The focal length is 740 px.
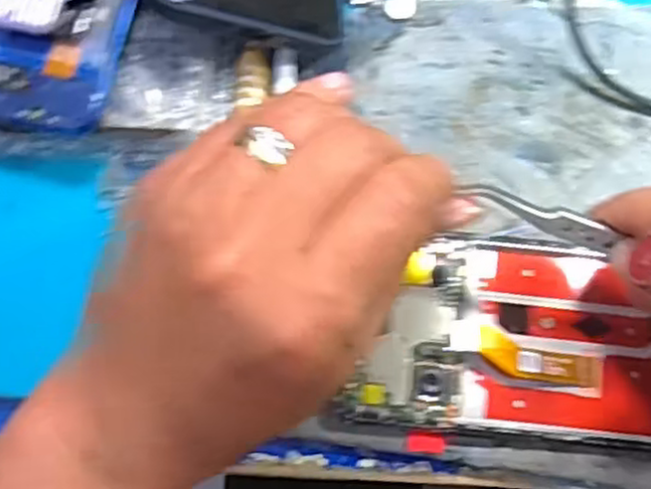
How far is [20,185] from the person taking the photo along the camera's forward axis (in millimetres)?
304

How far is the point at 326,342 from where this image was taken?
0.612 ft

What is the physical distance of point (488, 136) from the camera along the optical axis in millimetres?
298

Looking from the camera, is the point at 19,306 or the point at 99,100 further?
the point at 19,306

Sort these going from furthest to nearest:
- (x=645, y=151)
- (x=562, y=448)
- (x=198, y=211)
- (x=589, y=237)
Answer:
(x=645, y=151) → (x=562, y=448) → (x=589, y=237) → (x=198, y=211)

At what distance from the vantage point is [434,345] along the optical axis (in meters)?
0.271

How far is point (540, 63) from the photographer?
0.992ft

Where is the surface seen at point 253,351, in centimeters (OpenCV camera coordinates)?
(-1.7, 2.6, 18.5)

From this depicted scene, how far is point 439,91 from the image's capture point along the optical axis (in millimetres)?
301

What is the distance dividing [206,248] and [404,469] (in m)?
0.136

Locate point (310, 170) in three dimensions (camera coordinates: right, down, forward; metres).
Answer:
(-0.004, -0.020, 0.197)

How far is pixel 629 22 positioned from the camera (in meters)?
0.305

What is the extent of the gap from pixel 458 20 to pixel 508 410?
16.2 cm

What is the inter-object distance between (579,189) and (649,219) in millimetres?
82

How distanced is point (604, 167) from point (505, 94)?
5.0 centimetres

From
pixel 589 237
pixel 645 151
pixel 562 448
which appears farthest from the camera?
pixel 645 151

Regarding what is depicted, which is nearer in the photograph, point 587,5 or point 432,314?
point 432,314

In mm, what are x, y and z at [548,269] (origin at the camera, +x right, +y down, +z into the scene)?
(86, 10, 281)

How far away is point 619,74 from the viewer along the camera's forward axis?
0.987 feet

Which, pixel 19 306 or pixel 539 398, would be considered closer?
pixel 539 398

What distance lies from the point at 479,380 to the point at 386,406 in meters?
0.036

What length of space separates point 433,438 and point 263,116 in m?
0.132

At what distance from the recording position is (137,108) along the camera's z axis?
0.282m
